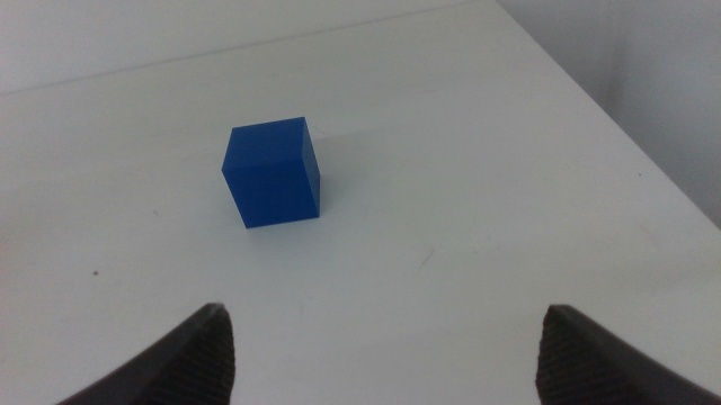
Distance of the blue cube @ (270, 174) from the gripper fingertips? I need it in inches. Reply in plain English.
Measured at the fingertips, my distance to the blue cube @ (270, 174) is 8.4 inches.
